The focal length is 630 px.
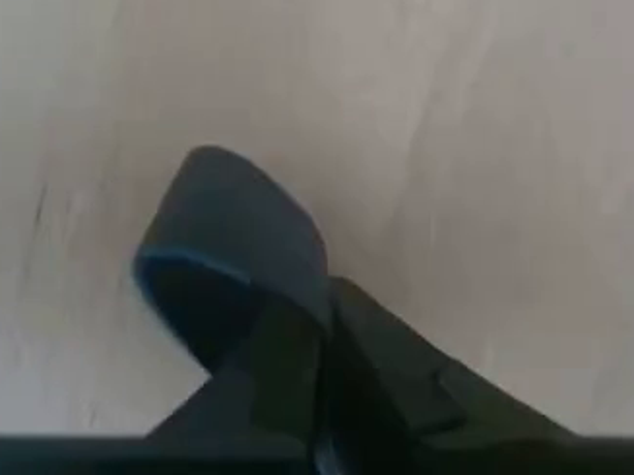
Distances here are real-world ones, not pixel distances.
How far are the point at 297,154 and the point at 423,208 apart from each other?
2.3 cm

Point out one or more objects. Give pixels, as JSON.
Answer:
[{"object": "dark grey-blue band", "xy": [220, 241]}]

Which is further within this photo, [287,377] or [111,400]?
[111,400]

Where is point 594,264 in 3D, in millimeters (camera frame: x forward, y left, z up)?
(113, -46, -4)

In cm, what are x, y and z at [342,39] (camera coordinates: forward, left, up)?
(9.6, -0.4, 3.0)

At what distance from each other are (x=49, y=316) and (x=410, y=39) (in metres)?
0.072

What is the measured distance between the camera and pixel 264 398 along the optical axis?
6.7cm

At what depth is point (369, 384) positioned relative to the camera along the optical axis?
7.6cm

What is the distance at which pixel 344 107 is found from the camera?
0.098 meters

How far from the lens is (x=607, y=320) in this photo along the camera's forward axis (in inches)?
4.56

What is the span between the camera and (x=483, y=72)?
0.330 feet

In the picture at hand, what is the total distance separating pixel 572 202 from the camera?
0.357 ft

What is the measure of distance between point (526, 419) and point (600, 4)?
0.223 ft

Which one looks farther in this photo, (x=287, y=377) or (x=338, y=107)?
(x=338, y=107)

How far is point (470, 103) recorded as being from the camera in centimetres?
10.2

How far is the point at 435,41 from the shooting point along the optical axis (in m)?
0.098

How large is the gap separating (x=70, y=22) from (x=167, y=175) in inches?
1.05
